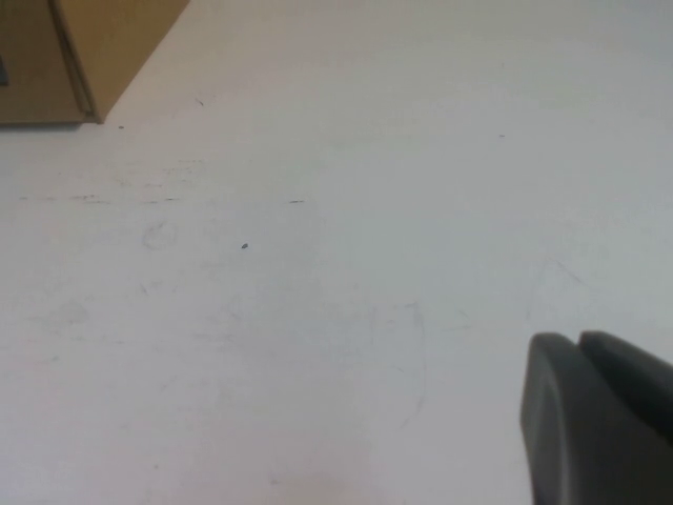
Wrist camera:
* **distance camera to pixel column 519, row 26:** 0.553 meters
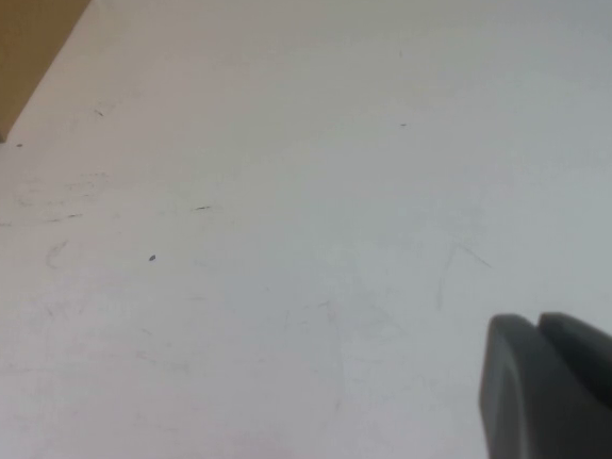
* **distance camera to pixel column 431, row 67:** 0.492 meters
